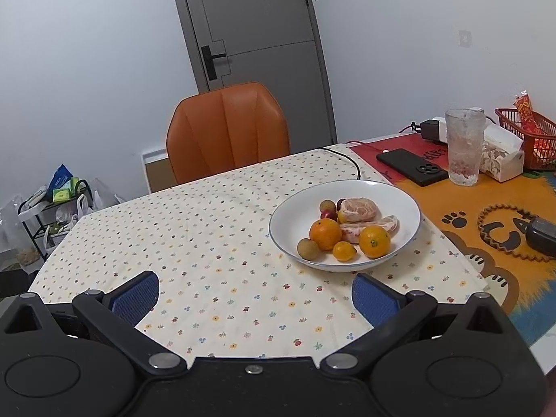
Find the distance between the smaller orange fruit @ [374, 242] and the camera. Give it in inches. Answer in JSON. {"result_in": 13.2}
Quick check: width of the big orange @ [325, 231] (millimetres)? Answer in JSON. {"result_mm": 39}
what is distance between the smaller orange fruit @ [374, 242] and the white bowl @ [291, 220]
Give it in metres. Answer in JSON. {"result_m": 0.143}
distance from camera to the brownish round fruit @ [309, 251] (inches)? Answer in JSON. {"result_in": 14.5}
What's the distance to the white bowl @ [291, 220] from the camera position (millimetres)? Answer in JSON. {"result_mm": 448}
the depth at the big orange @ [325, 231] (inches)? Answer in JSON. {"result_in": 14.8}
